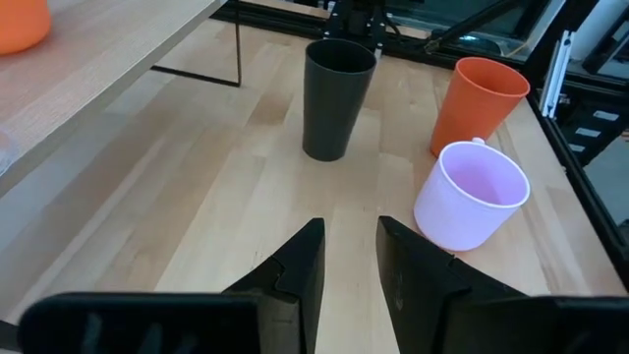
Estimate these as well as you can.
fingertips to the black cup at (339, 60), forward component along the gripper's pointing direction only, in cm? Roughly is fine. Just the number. 30
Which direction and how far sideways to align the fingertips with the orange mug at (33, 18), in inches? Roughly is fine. left 8
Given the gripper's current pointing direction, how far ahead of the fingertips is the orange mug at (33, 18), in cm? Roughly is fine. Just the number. 15
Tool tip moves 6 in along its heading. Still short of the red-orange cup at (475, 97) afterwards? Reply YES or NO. YES
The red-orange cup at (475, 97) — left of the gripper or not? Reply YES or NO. NO
